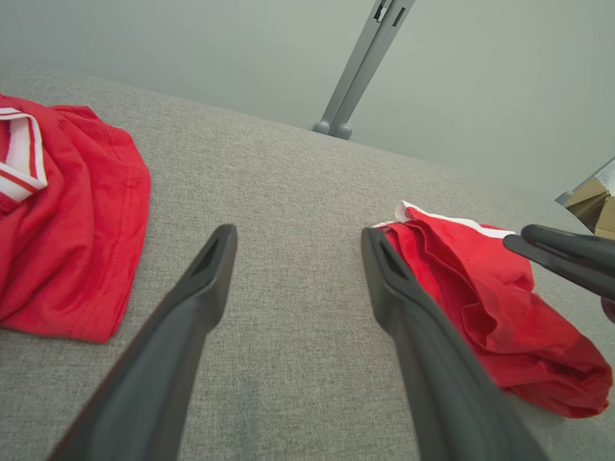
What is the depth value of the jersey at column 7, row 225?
13.8 cm
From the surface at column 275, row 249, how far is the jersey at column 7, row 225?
15.3 cm
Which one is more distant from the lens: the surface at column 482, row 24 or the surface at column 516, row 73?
The surface at column 516, row 73
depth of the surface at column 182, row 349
6.8 cm
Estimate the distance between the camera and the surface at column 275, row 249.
22.9 cm
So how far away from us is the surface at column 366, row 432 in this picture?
17.8 cm
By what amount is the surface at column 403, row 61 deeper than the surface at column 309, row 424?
44.8 cm
